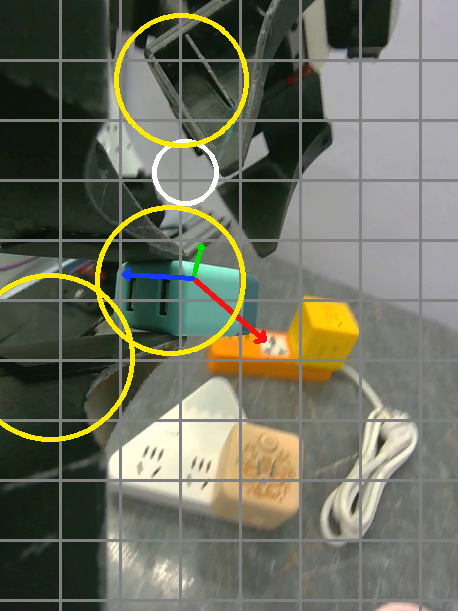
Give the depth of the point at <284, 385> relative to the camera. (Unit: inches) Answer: 17.9 in
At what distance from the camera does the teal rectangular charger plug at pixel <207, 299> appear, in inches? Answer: 5.3 in
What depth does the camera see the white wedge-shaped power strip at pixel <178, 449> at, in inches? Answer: 12.6 in
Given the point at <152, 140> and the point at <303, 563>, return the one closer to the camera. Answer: the point at <303, 563>
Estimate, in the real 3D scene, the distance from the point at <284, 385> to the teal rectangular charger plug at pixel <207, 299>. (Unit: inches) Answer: 13.6 in
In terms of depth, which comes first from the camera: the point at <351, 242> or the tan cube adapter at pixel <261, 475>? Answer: the tan cube adapter at pixel <261, 475>
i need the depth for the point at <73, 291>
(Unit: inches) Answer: 19.6 in
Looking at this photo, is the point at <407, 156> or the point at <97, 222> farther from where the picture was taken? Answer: the point at <407, 156>
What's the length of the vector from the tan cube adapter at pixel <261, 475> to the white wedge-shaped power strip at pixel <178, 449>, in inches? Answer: 3.5 in
